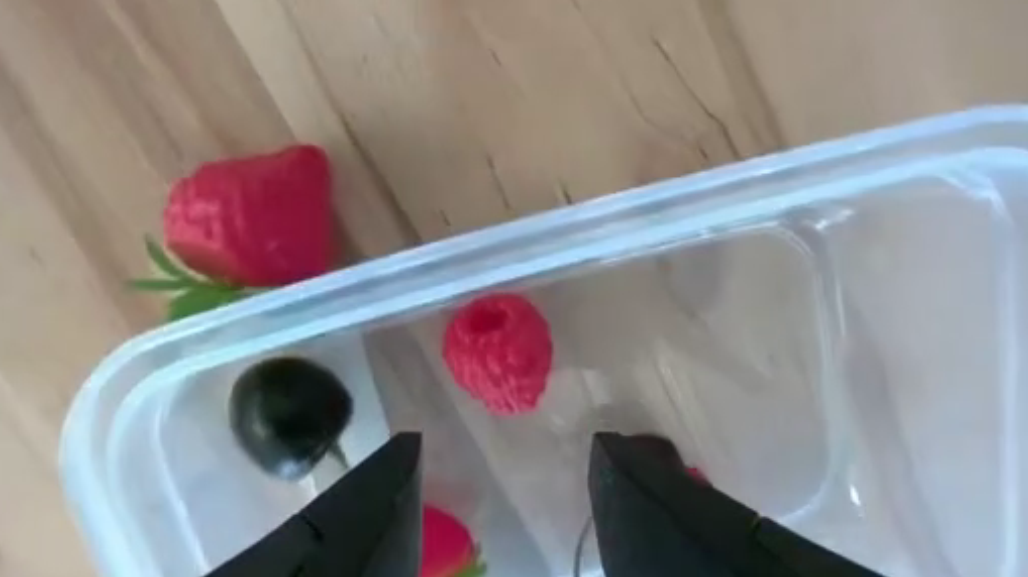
Q: How much jaw opening does the raspberry located at column 497, row 356 require (centimeters)? Answer in a sentence.
A: The physical width of the raspberry located at column 497, row 356 comes out to 2 cm.
Q: Depth to the raspberry located at column 497, row 356, please. In centimeters, please. Answer in a sentence.
A: Measured from the camera, the raspberry located at column 497, row 356 is 13 cm away.
Q: distance camera the dark berry located at column 289, row 412
In centimeters, please. Answer in a sentence.
A: The range from the camera to the dark berry located at column 289, row 412 is 13 cm.
Q: The strawberry located at column 443, row 555 is how far from the camera (centimeters)? Answer in a sentence.
A: Seen from the camera, the strawberry located at column 443, row 555 lies at a depth of 15 cm.
